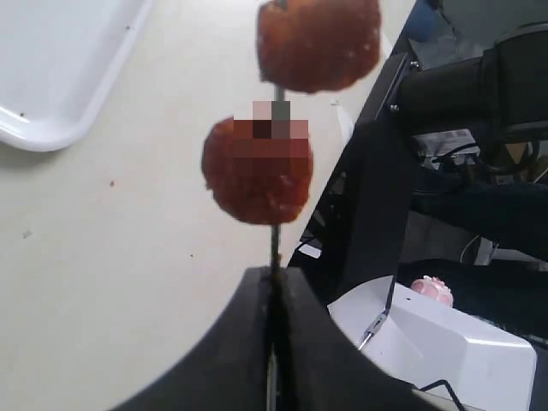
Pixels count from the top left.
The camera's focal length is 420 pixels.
Of the two, the surface at (324, 377) and the surface at (179, 228), the farther is the surface at (179, 228).
Out of the surface at (188, 74) and the surface at (292, 78), closest to the camera is the surface at (292, 78).
Measured from the camera, the surface at (339, 62) is 0.10 m away.
Along the camera's viewing axis, the surface at (297, 104) is 0.38 m out.
The surface at (212, 204) has a depth from the camera of 0.32 m.
